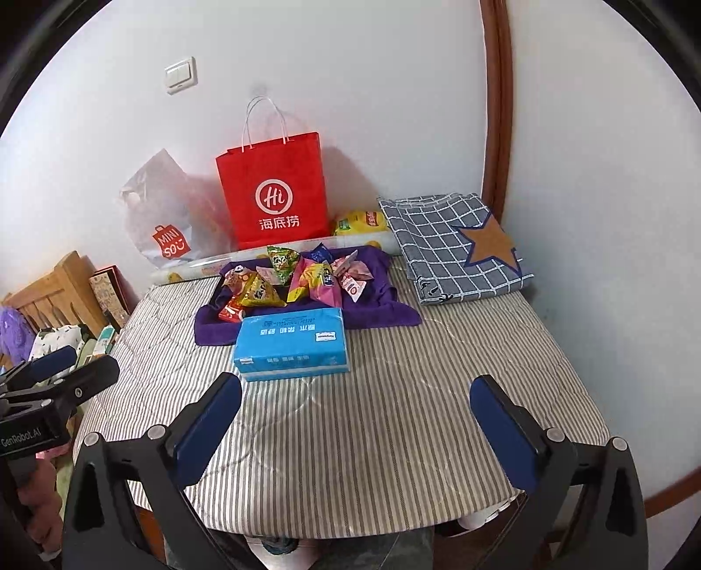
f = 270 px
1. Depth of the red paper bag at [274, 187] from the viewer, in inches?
20.9 in.
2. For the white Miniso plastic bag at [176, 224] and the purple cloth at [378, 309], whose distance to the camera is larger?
The white Miniso plastic bag.
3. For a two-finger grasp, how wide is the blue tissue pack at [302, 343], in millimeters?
95 mm.
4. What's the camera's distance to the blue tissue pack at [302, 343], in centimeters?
34.5 cm.
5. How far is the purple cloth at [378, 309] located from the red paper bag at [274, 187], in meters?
0.352 m.
